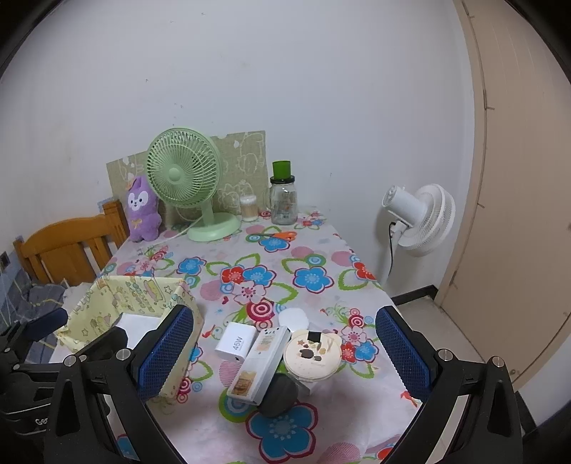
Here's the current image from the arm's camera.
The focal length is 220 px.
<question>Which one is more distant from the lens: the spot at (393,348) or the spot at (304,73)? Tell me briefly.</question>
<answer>The spot at (304,73) is the farther one.</answer>
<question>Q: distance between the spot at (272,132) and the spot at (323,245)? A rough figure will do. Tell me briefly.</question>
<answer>Approximately 41 cm.</answer>
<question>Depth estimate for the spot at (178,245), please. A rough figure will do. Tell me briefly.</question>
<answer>I'd say 59 cm.</answer>
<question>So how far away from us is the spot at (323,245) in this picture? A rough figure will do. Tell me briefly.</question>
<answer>I'd say 55 cm.</answer>
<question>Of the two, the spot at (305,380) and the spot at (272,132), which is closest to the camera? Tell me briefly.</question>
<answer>The spot at (305,380), by the look of it.</answer>
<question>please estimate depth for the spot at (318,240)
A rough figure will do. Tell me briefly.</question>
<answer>57 cm from the camera.</answer>
